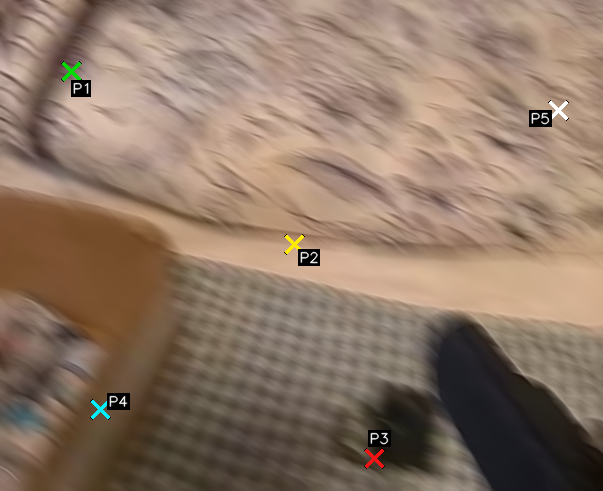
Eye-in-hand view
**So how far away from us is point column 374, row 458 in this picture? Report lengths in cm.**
Maybe 43cm.

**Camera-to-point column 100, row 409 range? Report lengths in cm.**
Point column 100, row 409 sits about 32cm away.

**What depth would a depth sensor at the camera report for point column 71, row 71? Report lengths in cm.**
Somewhere near 58cm.

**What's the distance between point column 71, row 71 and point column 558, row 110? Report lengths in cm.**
Around 58cm.

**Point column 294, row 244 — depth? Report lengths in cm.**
It's about 64cm away.

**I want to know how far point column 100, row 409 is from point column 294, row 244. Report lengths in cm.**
Roughly 35cm in a straight line.

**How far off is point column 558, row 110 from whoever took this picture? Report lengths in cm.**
62cm or so.

